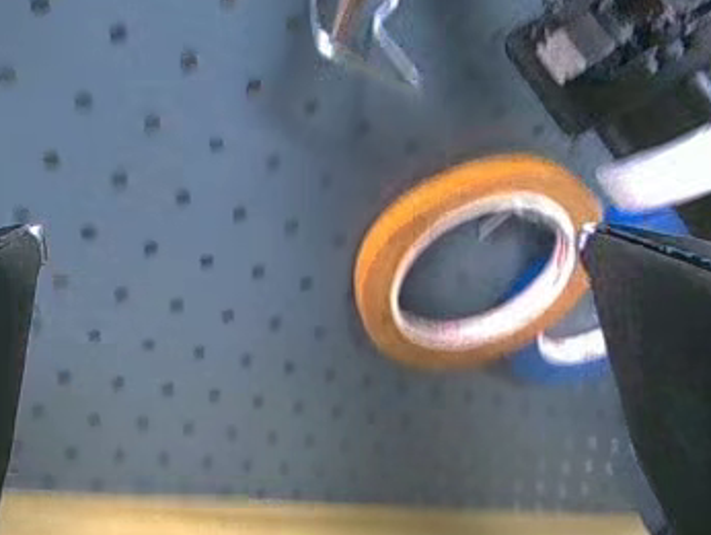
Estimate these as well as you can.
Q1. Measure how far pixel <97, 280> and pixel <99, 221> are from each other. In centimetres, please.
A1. 2.8 centimetres

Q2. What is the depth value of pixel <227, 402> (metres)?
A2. 0.361 metres

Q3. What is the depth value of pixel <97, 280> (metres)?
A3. 0.283 metres

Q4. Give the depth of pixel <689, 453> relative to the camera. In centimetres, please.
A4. 9.0 centimetres

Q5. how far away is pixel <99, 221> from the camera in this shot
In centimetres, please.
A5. 26.5 centimetres

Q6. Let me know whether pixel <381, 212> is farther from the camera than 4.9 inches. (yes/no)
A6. yes

